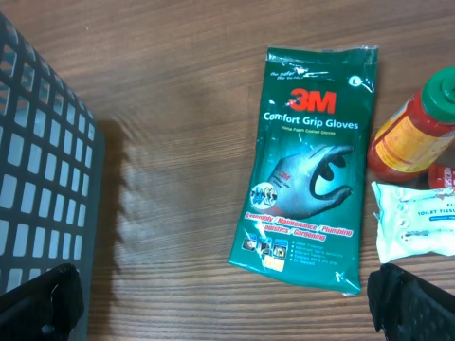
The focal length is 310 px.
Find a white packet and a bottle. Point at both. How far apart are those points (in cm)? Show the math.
White packet: pixel (447, 222), depth ≈ 29.7 cm
Bottle: pixel (413, 137), depth ≈ 26.0 cm
Gap in the image plane ≈ 9.6 cm
Depth gap = 29.7 − 26.0 = 3.7 cm
Total distance = √(gap in the image plane² + depth gap²) = √(9.6² + 3.7²) = 10.3 cm
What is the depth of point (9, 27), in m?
0.268
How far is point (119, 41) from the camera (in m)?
0.493
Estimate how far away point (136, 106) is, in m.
0.448
